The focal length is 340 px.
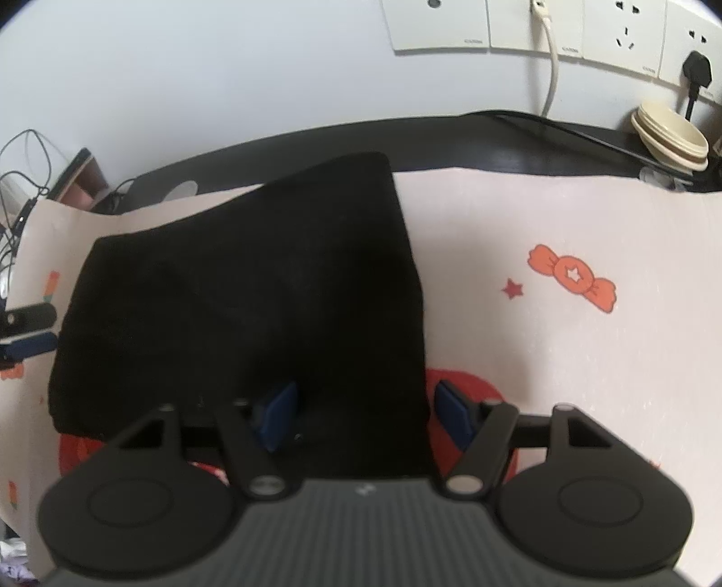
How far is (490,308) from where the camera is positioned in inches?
6.60

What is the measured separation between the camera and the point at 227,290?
0.18m

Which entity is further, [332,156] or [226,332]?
[332,156]

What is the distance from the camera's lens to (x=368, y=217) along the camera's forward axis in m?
0.18

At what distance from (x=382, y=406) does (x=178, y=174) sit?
1.174ft

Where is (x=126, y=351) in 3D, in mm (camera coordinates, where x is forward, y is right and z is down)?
(169, -148, 25)

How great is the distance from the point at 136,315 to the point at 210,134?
27.5 centimetres

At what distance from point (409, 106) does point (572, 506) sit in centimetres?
33.7

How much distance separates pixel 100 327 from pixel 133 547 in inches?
8.08

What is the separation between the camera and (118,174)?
0.41 m

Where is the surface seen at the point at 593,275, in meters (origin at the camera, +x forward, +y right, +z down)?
(0.160, 0.132, -0.021)

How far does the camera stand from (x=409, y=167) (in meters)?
0.23

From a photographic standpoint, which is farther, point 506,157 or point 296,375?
point 506,157

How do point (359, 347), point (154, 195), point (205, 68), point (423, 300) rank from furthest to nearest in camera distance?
point (154, 195) → point (205, 68) → point (423, 300) → point (359, 347)

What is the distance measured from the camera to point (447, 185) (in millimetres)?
213

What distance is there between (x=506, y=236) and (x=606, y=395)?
108 mm

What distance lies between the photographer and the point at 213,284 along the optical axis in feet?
0.59

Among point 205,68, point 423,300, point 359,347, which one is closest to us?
point 359,347

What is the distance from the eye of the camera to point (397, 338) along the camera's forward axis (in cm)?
14.8

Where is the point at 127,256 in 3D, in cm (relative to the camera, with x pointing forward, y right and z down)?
(20.1, -17.7, -4.0)

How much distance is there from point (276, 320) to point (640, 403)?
19.5 cm

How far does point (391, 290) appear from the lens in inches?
6.32

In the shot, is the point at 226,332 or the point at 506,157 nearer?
the point at 226,332
